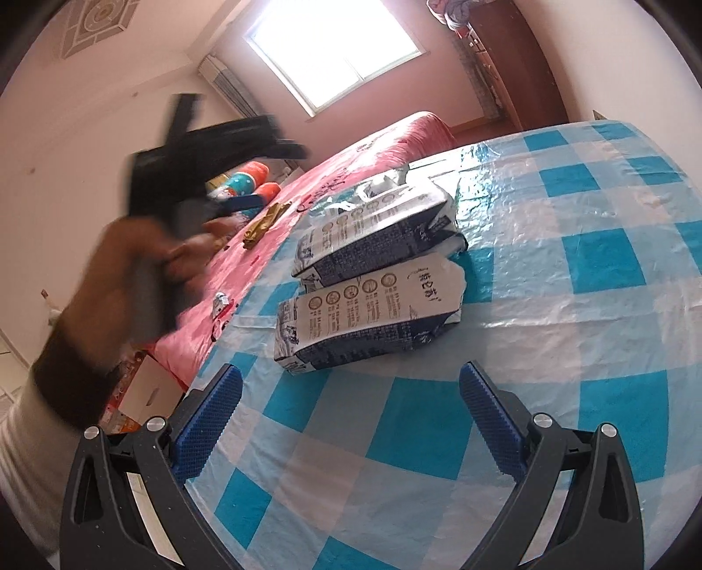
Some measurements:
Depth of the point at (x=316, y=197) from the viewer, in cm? approximately 104.9 centimeters
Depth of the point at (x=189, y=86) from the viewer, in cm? approximately 209.2 centimeters
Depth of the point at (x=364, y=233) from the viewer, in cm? approximately 18.9 centimeters
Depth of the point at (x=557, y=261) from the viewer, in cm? approximately 14.5 centimeters
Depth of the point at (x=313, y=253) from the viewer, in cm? approximately 20.8 centimeters
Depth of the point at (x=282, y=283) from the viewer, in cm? approximately 36.2 centimeters
